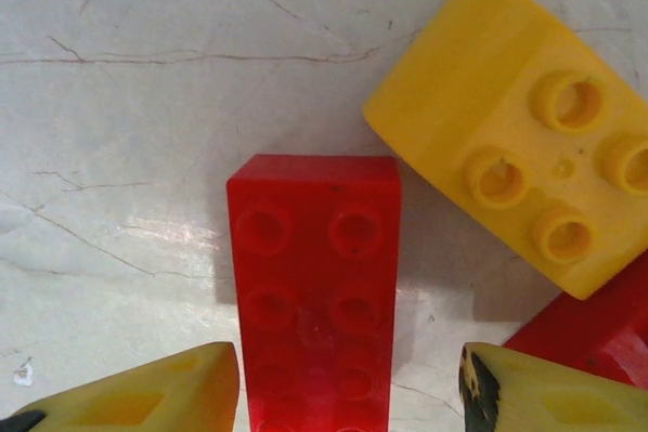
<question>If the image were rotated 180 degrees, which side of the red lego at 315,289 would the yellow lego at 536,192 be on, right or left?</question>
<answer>Left.</answer>
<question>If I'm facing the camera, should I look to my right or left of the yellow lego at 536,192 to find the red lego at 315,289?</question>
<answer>Right.</answer>
